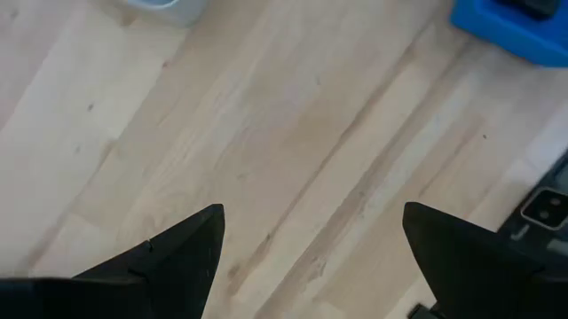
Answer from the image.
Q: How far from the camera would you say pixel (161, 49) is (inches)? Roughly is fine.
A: Its depth is about 11 inches.
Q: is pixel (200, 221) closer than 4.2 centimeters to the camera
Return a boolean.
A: False
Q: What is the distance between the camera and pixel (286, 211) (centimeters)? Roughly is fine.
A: 33 centimeters.
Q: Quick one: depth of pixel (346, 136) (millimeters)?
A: Estimated at 316 millimeters.
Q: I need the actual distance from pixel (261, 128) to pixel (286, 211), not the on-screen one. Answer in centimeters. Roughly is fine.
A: They're about 10 centimeters apart.
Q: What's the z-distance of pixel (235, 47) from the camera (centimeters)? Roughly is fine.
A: Pixel (235, 47) sits about 29 centimeters away.
